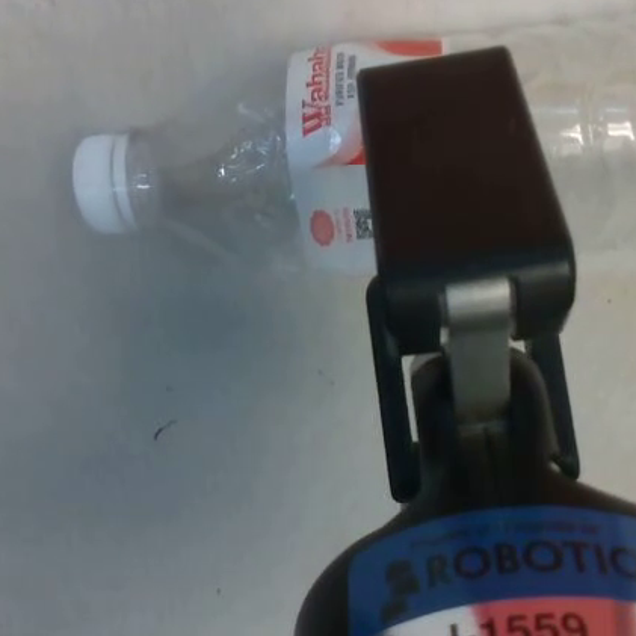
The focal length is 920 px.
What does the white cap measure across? 1.7 centimeters.
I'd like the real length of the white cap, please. 3.1 centimeters.
